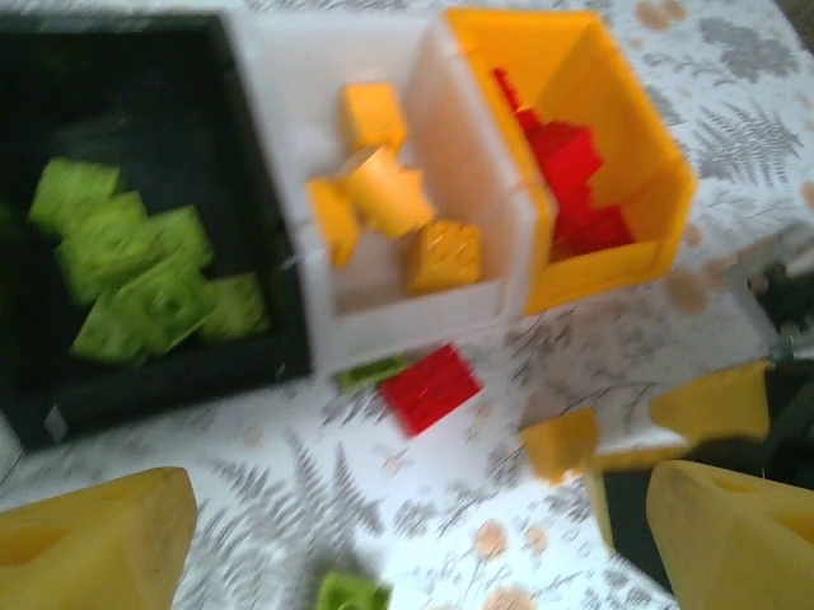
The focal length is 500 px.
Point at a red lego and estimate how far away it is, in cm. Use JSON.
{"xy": [422, 394], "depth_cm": 26.1}
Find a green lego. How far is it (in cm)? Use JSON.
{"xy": [344, 591], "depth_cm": 22.1}
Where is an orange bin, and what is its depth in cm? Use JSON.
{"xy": [566, 69], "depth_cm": 35.4}
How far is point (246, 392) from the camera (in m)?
0.228
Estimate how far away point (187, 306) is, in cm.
22.2
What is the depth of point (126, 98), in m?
0.259
